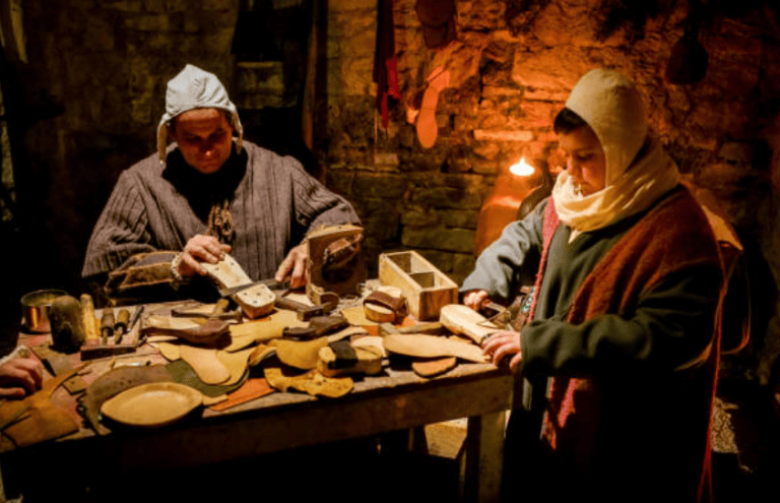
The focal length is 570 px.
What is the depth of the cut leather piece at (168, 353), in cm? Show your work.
Opposite edges: (157, 347), (180, 347)
Actual size parallel to the image plane ≈ 8.3 cm
Size in pixels = 180 - 157 = 23 px
Distance = focal length × actual size / size in pixels = 570 × 8.3 / 23 = 205.7 cm
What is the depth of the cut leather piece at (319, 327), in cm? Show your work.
Opposite edges: (283, 337), (345, 318)
Actual size parallel to the image plane ≈ 24.6 cm
Size in pixels = √((345 - 283)² + (337 - 318)²) = 65 px
Distance = focal length × actual size / size in pixels = 570 × 24.6 / 65 = 215.7 cm
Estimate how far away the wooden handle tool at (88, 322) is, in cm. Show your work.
Opposite edges: (87, 293), (93, 344)
Actual size parallel to the image plane ≈ 19.7 cm
Size in pixels = √((93 - 87)² + (344 - 293)²) = 51 px
Distance = focal length × actual size / size in pixels = 570 × 19.7 / 51 = 220.2 cm
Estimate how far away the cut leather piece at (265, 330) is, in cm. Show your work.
Opposite edges: (224, 348), (307, 323)
Actual size parallel to the image plane ≈ 33.2 cm
Size in pixels = √((307 - 224)² + (348 - 323)²) = 87 px
Distance = focal length × actual size / size in pixels = 570 × 33.2 / 87 = 217.5 cm
